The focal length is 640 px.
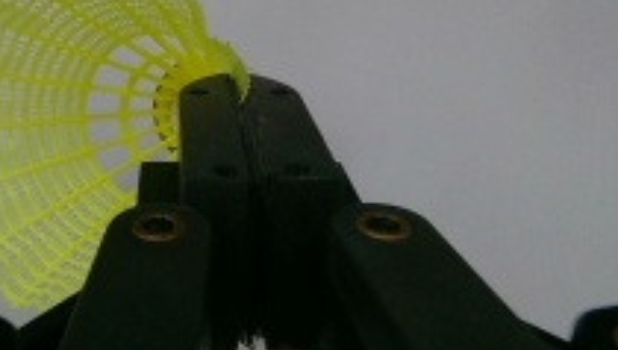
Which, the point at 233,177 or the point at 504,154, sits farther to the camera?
the point at 504,154

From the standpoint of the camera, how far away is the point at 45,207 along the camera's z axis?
0.486 ft

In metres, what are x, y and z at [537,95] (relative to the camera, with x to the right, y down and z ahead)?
(0.071, -0.026, 0.217)

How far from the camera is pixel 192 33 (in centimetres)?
14.7

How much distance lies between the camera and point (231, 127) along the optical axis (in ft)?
0.335

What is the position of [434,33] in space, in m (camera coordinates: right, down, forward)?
(0.042, -0.049, 0.228)

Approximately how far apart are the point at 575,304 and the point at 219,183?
13.3cm

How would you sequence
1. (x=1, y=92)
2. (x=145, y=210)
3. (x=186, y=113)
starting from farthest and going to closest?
1. (x=1, y=92)
2. (x=186, y=113)
3. (x=145, y=210)

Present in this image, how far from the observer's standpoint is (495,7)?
0.767 ft

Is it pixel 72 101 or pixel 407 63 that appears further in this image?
pixel 407 63

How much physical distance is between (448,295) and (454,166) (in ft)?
0.459

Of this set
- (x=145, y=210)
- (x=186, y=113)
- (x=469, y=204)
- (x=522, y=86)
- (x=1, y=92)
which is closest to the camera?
(x=145, y=210)

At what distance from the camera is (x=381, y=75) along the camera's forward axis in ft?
0.719

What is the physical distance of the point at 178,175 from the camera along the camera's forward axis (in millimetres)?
101

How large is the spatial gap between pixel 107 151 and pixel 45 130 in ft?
0.055

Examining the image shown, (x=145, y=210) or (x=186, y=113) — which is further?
(x=186, y=113)

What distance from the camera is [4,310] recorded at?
17.5 centimetres

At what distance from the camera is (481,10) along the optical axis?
0.766 ft

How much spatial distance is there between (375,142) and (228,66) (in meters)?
0.075

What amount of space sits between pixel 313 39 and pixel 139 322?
17.8 centimetres

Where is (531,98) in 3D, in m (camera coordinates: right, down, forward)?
(0.069, -0.025, 0.216)

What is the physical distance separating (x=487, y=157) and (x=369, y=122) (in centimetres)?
3.6

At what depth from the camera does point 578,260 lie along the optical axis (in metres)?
0.191
